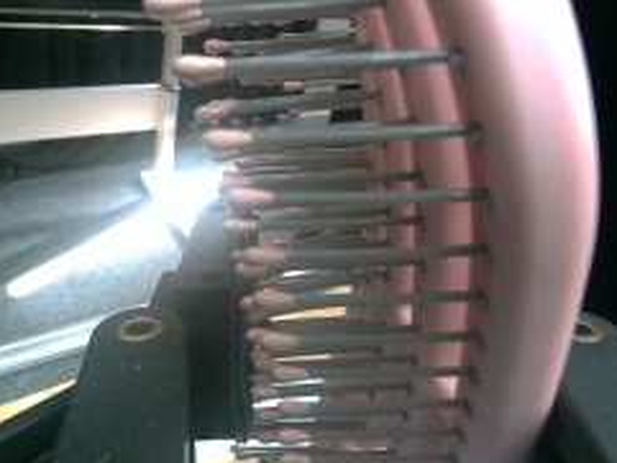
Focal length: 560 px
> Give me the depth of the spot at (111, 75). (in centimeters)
188.7 cm.
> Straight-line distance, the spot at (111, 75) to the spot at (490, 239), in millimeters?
2033 mm.
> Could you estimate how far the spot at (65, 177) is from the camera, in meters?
1.892 m.
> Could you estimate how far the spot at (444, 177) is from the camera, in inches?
2.5 in.
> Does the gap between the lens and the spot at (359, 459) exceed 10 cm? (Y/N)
N.
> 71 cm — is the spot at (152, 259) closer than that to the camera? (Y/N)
N.
